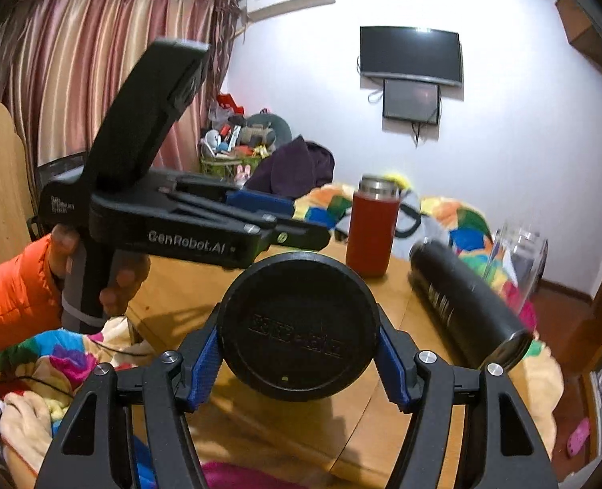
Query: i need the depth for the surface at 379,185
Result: 28.0 cm.
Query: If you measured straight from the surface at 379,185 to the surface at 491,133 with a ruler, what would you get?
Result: 166.5 cm.
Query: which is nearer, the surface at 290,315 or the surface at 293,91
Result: The surface at 290,315.
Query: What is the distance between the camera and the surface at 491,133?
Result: 118.9 cm.
